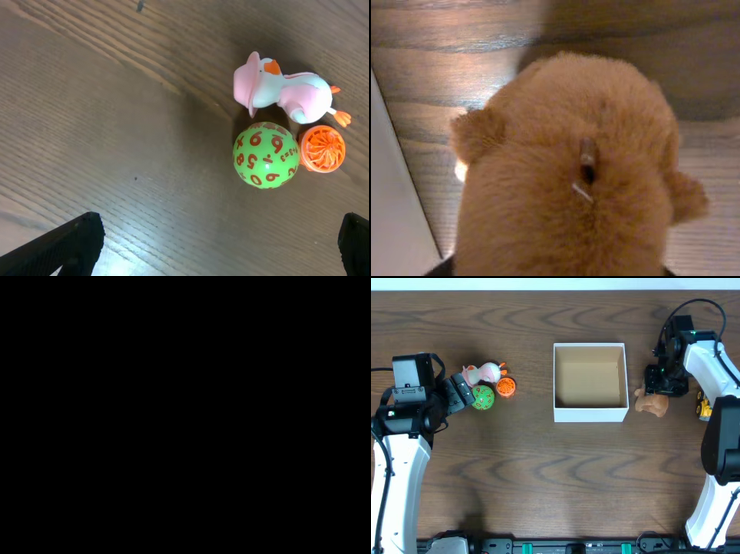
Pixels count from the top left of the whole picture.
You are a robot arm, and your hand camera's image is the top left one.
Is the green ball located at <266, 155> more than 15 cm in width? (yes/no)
No.
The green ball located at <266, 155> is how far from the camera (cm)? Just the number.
22.0
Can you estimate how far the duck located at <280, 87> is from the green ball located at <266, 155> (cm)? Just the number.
7.7
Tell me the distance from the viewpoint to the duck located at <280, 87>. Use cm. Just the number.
25.3
